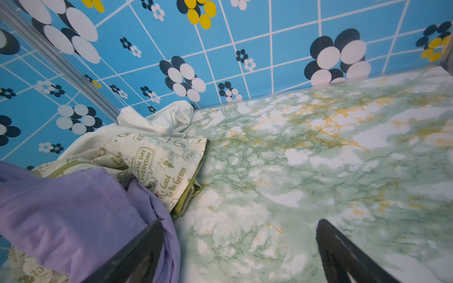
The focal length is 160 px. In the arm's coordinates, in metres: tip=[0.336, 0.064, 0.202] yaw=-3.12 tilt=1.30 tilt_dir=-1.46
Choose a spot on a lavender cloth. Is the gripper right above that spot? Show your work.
Lavender cloth: pixel (69, 218)
Spot straight below the gripper: (281, 278)
Error right in the picture ≈ -0.254 m
Error up in the picture ≈ 0.054 m
Picture right, in the arm's axes = (cos(yaw), sin(yaw)) = (cos(-3.12), sin(-3.12)) = (-1.000, -0.022)
Picture up, in the arm's axes = (-sin(yaw), cos(yaw)) = (0.022, -1.000)
Move = error right × picture right + error up × picture up = -0.254 × (-1.000, -0.022) + 0.054 × (0.022, -1.000) = (0.255, -0.048) m
Goal = tip + move = (0.336, 0.064) + (0.255, -0.048) = (0.591, 0.016) m
Distance to move = √(0.255² + (-0.048)²) = 0.259 m
Lined up (within 0.02 m)? 0.259 ≥ 0.02, so no
